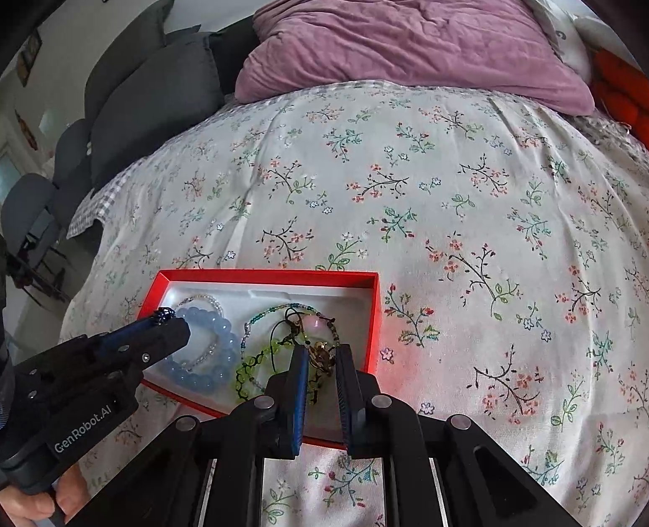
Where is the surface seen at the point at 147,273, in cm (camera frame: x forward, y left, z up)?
(27.3, 22.5, -0.7)

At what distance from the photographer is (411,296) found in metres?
0.18

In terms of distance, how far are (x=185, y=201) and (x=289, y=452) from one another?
381mm

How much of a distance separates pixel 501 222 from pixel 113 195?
0.89 m

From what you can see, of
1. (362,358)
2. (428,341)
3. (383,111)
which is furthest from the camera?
(383,111)

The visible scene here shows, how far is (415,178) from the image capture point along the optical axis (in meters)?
0.23

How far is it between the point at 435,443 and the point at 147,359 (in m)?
0.14

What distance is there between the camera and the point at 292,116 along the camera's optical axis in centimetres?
32.7

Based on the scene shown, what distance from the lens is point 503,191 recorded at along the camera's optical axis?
8.01 inches

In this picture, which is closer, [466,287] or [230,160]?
[466,287]

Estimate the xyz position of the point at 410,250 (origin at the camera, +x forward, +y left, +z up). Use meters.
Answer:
(0.198, -0.068, 0.011)

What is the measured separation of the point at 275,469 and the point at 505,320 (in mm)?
188

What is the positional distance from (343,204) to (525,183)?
0.20 metres

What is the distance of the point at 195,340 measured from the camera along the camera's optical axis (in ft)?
0.53

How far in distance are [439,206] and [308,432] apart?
204 mm

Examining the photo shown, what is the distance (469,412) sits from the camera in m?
0.12

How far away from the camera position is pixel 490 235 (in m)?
0.18

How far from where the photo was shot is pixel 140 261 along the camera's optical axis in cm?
29.4

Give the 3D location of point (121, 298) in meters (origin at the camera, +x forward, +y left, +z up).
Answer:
(0.267, 0.274, -0.040)

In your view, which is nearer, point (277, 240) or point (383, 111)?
point (277, 240)

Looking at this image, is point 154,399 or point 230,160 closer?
point 154,399

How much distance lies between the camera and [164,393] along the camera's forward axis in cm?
12.8

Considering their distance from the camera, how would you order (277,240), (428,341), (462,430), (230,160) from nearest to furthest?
1. (462,430)
2. (428,341)
3. (277,240)
4. (230,160)
